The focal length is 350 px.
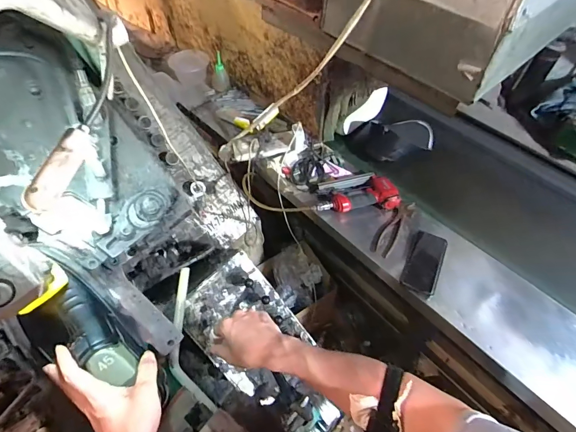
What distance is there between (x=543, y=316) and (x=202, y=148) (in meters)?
0.85

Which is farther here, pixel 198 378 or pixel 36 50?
pixel 198 378

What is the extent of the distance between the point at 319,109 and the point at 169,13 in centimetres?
65.2

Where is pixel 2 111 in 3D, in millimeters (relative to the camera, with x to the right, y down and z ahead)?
(-345, -125, 416)

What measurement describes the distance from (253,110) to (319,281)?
572 mm

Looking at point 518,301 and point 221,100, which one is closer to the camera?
point 518,301

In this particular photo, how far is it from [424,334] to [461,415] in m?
0.72

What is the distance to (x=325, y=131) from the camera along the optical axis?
0.95 m

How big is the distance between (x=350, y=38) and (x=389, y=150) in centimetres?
30.0

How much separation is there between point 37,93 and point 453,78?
64.2 centimetres

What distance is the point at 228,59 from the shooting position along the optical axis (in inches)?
41.25

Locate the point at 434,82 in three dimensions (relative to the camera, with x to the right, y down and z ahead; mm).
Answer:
(270, -246, 643)

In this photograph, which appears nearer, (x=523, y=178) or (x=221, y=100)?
(x=523, y=178)

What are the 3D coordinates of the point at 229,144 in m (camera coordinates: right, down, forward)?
(-0.160, -0.195, 0.954)

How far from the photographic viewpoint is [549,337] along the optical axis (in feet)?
2.07

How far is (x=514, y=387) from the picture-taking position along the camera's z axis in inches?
24.95

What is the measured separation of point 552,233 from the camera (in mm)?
774

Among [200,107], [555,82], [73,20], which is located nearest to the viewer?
[73,20]

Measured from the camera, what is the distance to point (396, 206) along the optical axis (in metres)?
0.82

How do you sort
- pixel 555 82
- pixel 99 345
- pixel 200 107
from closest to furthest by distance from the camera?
pixel 99 345
pixel 555 82
pixel 200 107

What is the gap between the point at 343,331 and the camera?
120.4 cm

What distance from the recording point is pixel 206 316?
73.2cm

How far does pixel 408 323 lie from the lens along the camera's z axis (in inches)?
42.85
